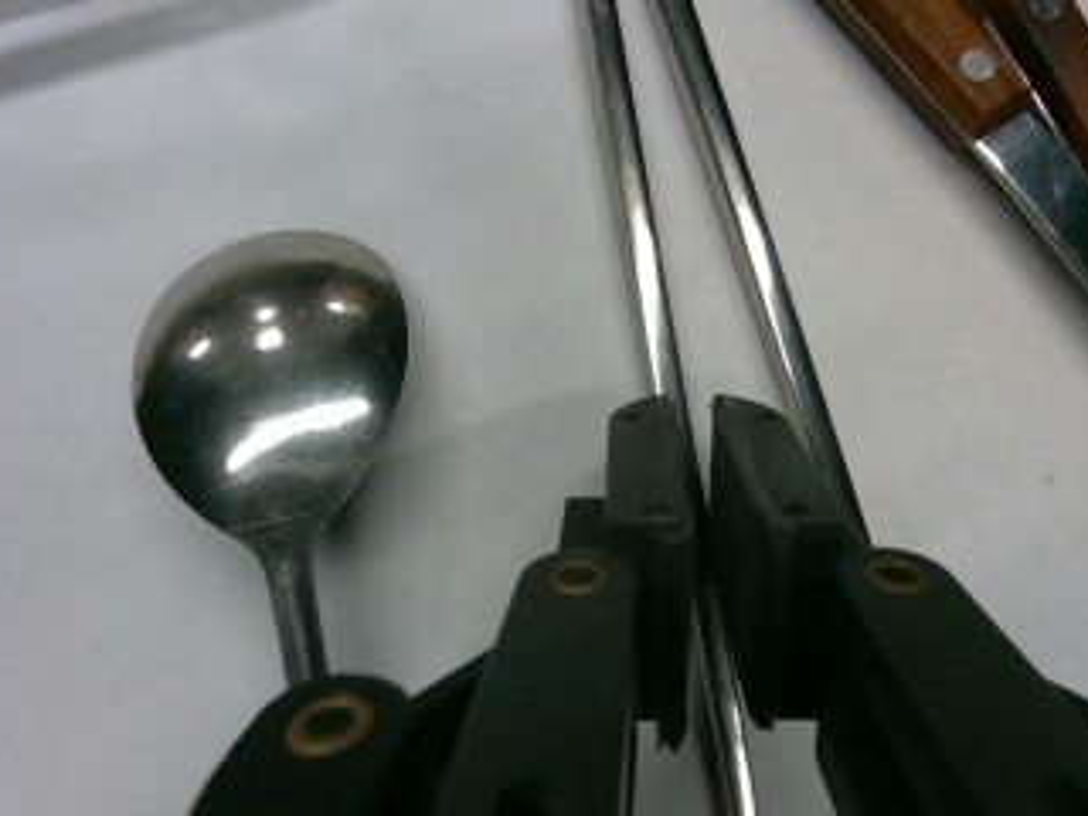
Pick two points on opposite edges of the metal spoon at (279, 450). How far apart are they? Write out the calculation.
Physical size ≈ 3.1 cm
Edge pixels: (138, 415), (366, 473)
Size in pixels = sqrt((366 - 138)^2 + (473 - 415)^2) = 235 px
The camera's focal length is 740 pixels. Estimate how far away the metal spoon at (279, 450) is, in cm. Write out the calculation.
Distance from the camera = focal length * physical size / size in pixels = 740 * 3.1 / 235 = 9.8 cm
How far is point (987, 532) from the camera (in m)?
0.116
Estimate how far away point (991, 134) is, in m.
0.123
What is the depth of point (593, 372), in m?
0.115
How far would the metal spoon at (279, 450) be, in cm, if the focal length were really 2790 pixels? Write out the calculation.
Distance from the camera = focal length * physical size / size in pixels = 2790 * 3.1 / 235 = 36.8 cm
